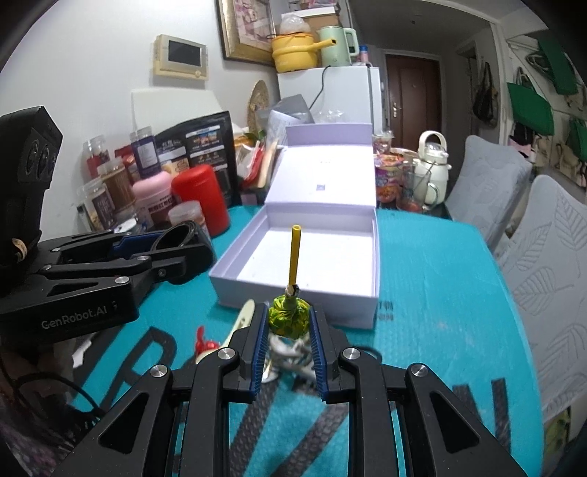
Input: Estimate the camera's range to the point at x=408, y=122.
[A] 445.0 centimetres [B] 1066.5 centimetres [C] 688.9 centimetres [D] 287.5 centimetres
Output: [D] 287.5 centimetres
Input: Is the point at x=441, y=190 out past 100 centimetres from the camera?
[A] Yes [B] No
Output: [B] No
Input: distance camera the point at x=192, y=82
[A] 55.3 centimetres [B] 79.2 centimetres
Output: [A] 55.3 centimetres
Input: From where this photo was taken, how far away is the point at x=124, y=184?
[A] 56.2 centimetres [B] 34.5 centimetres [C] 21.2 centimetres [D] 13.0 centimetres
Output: [B] 34.5 centimetres
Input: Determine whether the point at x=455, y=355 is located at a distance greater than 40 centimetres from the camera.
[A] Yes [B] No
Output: [B] No
